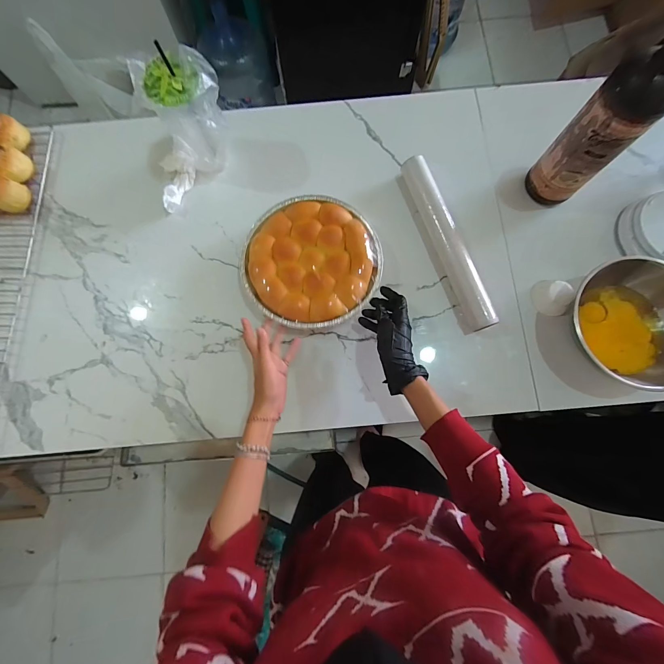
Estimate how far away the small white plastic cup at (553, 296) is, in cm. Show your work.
Endpoints: (530, 294), (575, 294)
Real span ~ 7.4 cm
Apparent span = 575 - 530 = 45 px
Focal length ~ 320 px
Distance = focal length * real span / apparent span = 320 * 7.4 / 45 = 52.6 cm
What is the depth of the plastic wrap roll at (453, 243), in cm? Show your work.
Endpoints: (409, 158), (485, 328)
Real span ~ 31.3 cm
Apparent span = sqrt((485 - 409)**2 + (328 - 158)**2) = 186 px
Distance = focal length * real span / apparent span = 320 * 31.3 / 186 = 53.8 cm
